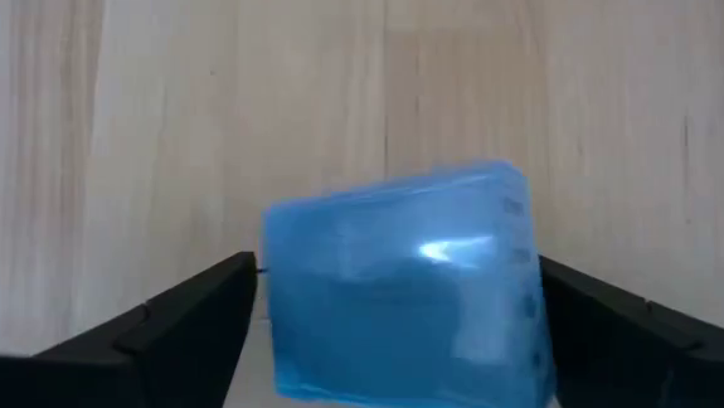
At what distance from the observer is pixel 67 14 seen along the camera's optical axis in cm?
13.2

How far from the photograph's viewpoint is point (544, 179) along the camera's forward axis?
0.379ft

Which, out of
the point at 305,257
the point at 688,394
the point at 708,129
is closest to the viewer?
the point at 688,394

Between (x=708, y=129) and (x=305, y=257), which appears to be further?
(x=708, y=129)

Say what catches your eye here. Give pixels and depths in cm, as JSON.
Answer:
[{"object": "light blue block", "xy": [403, 291], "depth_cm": 7.8}]

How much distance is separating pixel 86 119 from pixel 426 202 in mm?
116

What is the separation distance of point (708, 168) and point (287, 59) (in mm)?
122

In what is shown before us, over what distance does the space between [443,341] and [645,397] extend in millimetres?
32

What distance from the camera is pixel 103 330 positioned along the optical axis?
0.063m

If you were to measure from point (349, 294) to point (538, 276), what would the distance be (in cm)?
4.0

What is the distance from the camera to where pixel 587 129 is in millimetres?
116

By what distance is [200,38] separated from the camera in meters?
0.128

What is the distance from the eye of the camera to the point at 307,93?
123mm

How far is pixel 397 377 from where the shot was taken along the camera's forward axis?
7.7 centimetres

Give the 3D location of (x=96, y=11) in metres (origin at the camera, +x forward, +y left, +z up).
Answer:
(0.132, 0.089, 0.064)

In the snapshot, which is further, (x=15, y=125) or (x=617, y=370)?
(x=15, y=125)

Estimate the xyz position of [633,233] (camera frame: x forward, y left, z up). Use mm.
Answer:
(112, -74, -8)

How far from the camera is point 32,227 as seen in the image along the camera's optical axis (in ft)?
0.414
